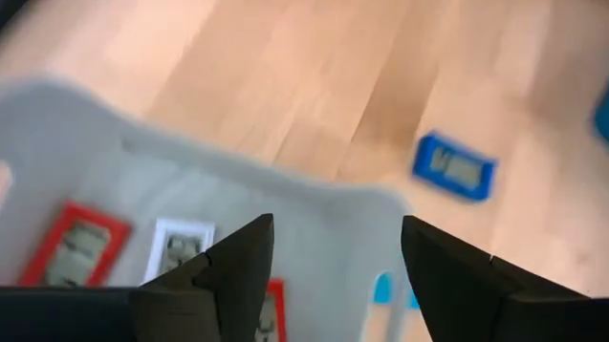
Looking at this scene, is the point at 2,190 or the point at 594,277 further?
the point at 594,277

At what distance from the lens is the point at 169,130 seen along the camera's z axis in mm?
211

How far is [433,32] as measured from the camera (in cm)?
27.7

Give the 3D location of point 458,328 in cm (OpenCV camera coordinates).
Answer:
(3.6, 3.7, 7.2)

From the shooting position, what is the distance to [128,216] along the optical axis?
0.193m

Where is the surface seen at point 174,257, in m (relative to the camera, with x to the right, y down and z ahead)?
(-0.081, 0.054, 0.192)

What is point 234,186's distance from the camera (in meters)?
0.211

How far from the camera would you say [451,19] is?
11.20 inches

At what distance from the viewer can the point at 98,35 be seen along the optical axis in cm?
21.4

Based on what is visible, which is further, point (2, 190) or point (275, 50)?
point (275, 50)

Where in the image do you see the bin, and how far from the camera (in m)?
(190, 190), 0.204 m

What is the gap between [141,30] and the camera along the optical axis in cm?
22.2

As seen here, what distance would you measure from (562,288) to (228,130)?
0.199 metres

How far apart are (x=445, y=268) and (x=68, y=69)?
24.9 centimetres

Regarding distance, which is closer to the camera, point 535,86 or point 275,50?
point 275,50

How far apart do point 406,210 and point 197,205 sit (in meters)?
0.152

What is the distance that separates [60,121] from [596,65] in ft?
1.559

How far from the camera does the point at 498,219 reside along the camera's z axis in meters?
0.251
